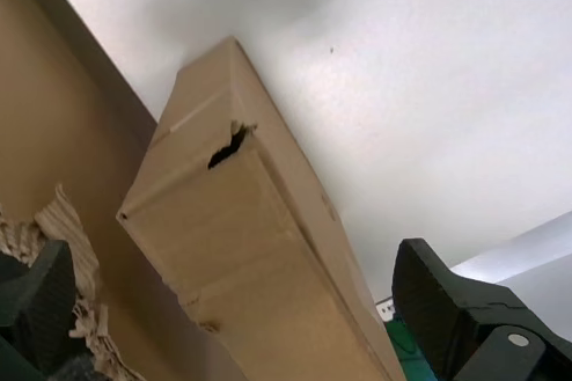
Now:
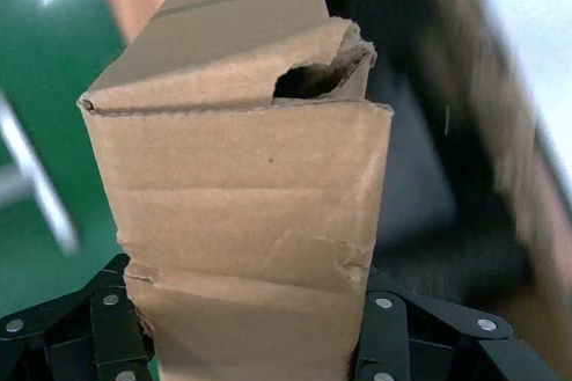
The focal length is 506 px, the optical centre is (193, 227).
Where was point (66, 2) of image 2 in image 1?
out of view
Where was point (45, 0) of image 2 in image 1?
out of view
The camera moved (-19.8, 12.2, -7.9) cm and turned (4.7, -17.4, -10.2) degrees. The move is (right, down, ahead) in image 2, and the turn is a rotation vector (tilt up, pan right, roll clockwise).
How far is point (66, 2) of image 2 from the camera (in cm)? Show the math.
Same point in image 1: out of view, so can't triangulate
Depth ≈ 91.9 cm
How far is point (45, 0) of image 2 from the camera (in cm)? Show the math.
Same point in image 1: out of view, so can't triangulate
Depth ≈ 93.0 cm
